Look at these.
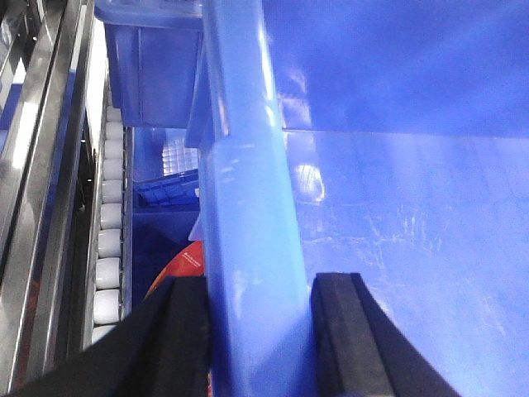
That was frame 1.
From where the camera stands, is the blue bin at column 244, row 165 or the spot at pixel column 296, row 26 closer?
the blue bin at column 244, row 165
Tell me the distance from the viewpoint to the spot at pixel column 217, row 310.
about 9.4 centimeters
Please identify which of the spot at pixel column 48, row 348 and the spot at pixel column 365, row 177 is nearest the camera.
the spot at pixel column 365, row 177
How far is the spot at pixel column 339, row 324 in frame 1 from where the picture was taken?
about 8.4 centimeters
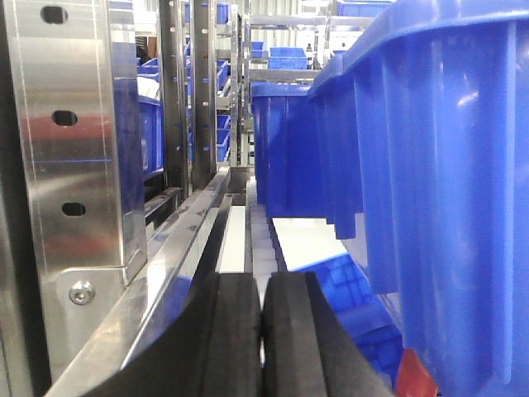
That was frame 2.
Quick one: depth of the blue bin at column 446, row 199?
about 16.9 centimeters
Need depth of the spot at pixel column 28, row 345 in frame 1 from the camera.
about 35.5 centimeters
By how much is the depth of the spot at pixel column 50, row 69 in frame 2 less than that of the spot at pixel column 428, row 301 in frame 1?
8.2 centimeters
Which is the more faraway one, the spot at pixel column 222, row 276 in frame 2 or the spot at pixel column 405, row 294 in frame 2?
the spot at pixel column 405, row 294 in frame 2
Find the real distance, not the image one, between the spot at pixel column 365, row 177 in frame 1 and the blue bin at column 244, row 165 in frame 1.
about 23.7 centimeters
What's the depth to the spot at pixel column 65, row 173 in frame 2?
about 23.0 centimeters
